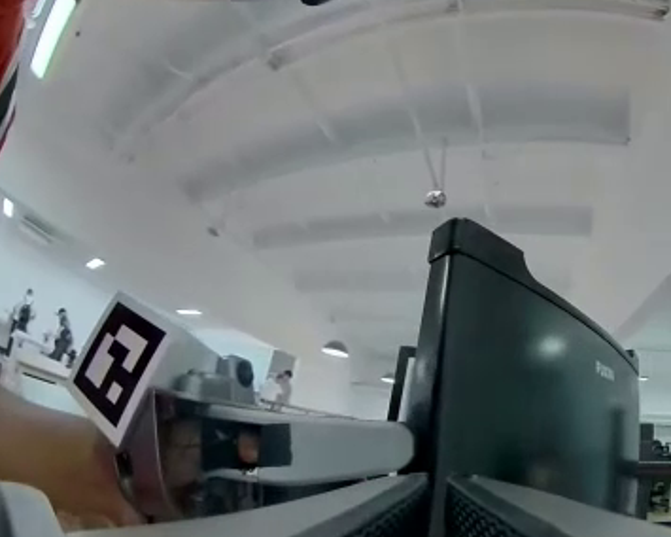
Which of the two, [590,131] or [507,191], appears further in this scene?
[507,191]

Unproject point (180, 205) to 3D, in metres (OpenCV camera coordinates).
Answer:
(-2.636, -1.105, 4.998)

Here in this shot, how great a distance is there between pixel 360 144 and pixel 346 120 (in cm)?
32.0

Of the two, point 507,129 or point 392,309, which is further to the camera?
point 392,309

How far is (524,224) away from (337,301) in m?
4.436

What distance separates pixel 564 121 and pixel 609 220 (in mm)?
1197

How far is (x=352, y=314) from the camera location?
6971 mm

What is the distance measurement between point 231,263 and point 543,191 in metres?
5.639

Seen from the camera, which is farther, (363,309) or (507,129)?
(363,309)

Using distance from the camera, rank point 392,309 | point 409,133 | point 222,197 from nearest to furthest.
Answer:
1. point 409,133
2. point 222,197
3. point 392,309

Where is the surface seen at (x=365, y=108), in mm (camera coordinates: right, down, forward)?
(220, -1600, 2811)

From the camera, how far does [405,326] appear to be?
21.575 ft

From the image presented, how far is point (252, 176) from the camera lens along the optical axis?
4066 millimetres

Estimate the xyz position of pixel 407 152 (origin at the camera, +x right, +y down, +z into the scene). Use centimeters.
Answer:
(69.0, -124.6, 294.7)

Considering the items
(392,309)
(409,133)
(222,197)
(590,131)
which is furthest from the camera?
(392,309)

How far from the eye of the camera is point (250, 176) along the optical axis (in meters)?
4.085

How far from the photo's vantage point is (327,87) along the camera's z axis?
272.9 cm

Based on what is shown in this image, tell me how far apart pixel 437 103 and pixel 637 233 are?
2138 mm

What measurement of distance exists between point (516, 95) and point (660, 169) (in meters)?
1.351

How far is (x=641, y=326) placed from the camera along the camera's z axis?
5.053ft

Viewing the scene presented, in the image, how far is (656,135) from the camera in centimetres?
116.3

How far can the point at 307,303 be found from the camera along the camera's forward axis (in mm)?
7117

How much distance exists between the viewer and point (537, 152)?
7.703 feet
